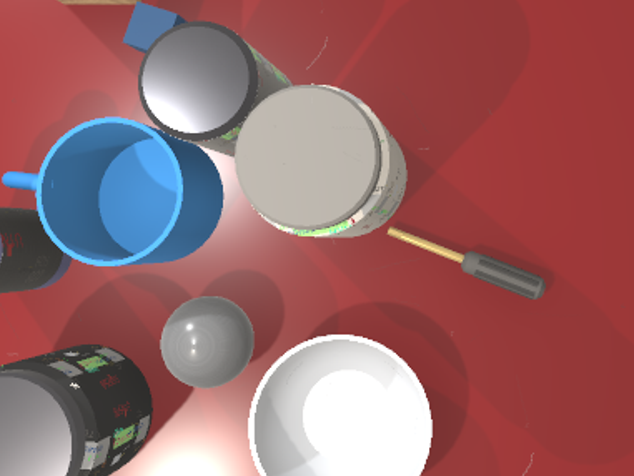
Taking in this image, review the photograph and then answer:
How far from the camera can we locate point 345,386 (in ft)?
1.954

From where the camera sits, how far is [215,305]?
0.572 meters

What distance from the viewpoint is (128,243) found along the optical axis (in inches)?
24.46

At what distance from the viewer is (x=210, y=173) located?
59.3 cm

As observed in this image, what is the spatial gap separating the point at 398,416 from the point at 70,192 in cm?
24.9

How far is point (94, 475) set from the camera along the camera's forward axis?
543 millimetres

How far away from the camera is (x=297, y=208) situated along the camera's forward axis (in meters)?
0.460

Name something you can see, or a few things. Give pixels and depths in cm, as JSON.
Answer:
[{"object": "screwdriver", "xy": [485, 267], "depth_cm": 56.9}, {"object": "jar", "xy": [42, 431], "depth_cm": 51.6}]

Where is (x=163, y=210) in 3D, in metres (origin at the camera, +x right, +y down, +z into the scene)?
(-0.100, -0.019, 0.617)

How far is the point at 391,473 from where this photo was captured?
1.889 feet

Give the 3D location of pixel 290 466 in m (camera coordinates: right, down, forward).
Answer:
(-0.015, 0.142, 0.586)

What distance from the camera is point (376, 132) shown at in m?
0.463

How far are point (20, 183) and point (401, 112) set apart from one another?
0.237 m
